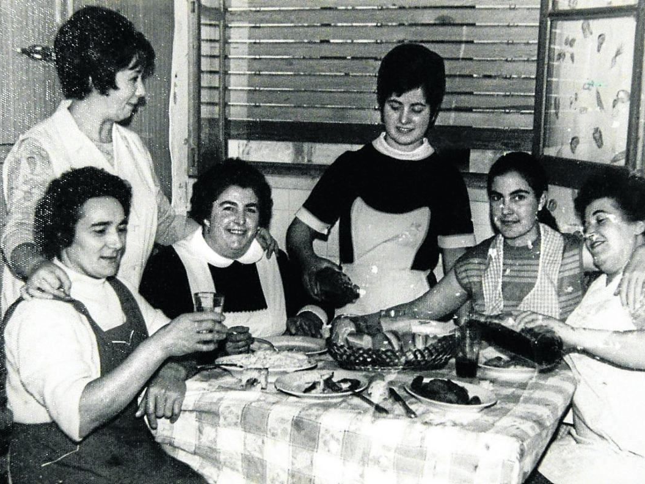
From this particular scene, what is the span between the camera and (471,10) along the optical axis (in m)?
2.82

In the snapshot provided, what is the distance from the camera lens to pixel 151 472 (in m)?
1.58

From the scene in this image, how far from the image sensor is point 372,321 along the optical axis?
5.90ft

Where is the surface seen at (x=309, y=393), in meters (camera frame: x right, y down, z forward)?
(-0.02, 0.30, 1.39)

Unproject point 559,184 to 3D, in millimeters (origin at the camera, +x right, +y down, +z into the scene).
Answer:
(839, -203, 2506)

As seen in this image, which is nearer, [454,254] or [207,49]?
[454,254]

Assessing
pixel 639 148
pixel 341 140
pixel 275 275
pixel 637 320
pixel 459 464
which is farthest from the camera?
pixel 341 140

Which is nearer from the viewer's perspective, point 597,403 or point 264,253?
point 597,403

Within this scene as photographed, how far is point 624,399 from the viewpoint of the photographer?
166 cm

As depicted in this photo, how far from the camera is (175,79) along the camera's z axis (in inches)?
116

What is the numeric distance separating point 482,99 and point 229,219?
1.33m

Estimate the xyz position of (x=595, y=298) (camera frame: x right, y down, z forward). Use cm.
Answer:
(67, 14, 174)

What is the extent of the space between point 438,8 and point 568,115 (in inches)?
29.7

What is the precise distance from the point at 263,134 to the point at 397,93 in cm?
97

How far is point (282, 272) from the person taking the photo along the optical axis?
234 cm

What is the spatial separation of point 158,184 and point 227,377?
974mm

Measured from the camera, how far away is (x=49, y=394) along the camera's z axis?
1390 millimetres

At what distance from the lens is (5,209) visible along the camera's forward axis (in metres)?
2.11

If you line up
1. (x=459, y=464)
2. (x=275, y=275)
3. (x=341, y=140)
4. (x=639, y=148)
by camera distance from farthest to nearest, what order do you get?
(x=341, y=140) → (x=275, y=275) → (x=639, y=148) → (x=459, y=464)

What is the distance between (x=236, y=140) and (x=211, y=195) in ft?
3.69

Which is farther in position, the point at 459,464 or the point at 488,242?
the point at 488,242

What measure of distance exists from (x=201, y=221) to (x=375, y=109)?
1123mm

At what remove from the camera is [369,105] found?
118 inches
